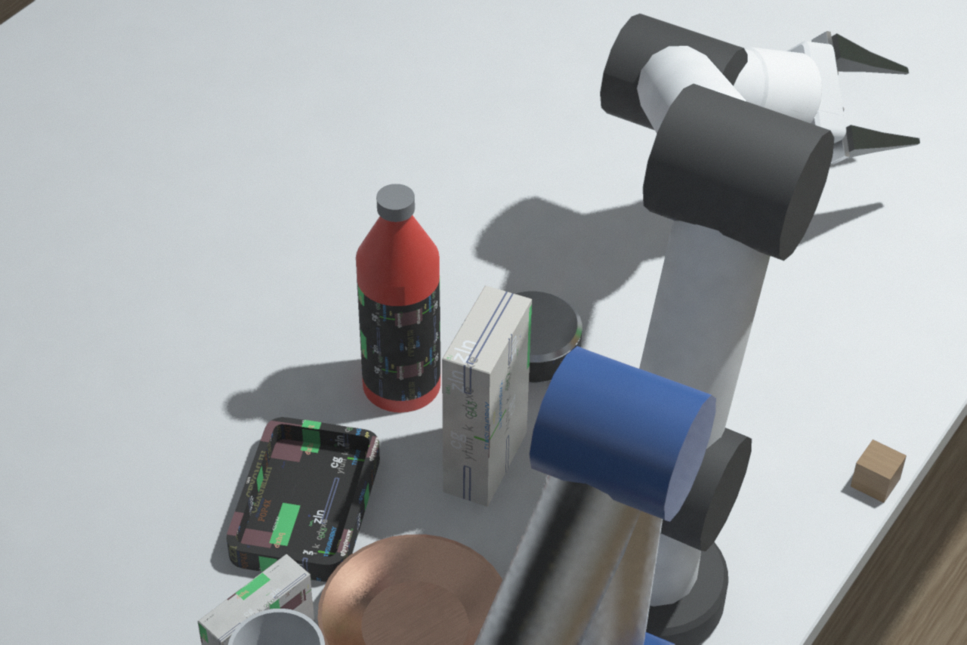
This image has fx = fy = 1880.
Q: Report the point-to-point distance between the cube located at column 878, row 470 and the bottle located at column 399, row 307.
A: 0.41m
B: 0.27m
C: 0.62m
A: A
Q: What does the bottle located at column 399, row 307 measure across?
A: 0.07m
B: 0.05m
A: A
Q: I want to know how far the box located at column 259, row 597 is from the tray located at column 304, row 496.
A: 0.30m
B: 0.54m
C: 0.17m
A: C
